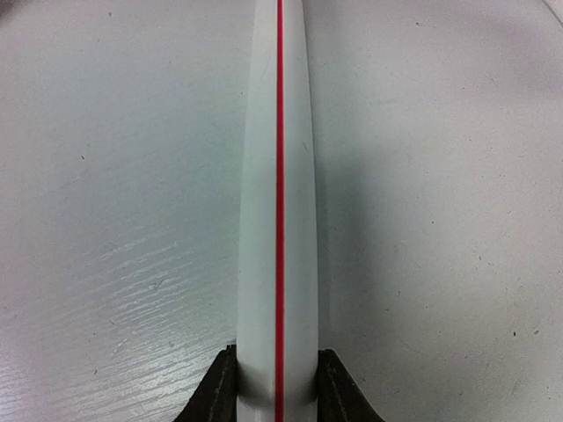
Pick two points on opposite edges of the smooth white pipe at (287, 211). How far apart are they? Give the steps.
Actual size ≈ 2.7 cm
Endpoints: (241, 211), (315, 211)
Size in the image = 315 − 241 = 74 px
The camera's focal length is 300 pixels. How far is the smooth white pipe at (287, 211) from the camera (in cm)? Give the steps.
Distance from the camera = focal length × actual size / size in the image = 300 × 2.7 / 74 = 10.9 cm
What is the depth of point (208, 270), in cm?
10.6
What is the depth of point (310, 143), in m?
0.117
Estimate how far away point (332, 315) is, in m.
0.103
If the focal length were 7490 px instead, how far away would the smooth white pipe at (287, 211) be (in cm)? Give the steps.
Distance from the camera = focal length × actual size / size in the image = 7490 × 2.7 / 74 = 273.3 cm
